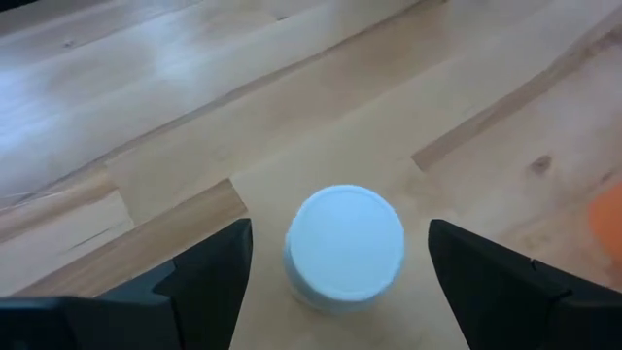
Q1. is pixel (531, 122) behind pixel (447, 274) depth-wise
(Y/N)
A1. Y

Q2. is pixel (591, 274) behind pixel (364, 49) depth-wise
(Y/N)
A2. N

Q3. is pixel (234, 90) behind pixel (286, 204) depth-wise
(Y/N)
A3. Y

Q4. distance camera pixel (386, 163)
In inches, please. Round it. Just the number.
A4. 8

